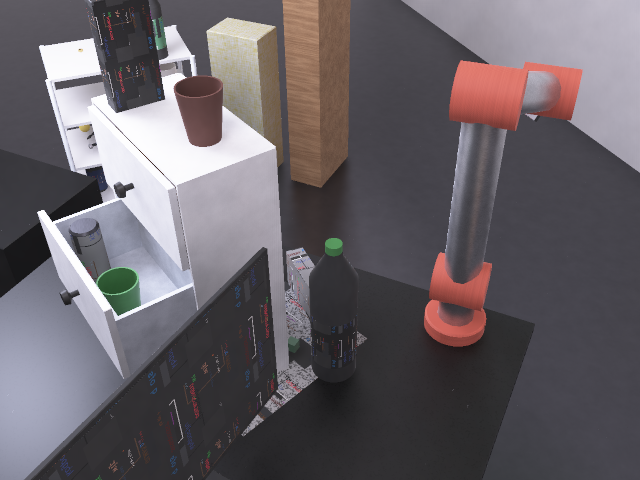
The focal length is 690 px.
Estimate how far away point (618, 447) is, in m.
2.281
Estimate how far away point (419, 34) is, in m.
4.978
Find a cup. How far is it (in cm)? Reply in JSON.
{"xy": [120, 284], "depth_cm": 120.7}
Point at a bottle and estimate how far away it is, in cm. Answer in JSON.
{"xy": [333, 314], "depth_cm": 121.0}
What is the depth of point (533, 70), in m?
1.267
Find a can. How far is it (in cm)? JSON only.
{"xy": [89, 246], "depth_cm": 121.7}
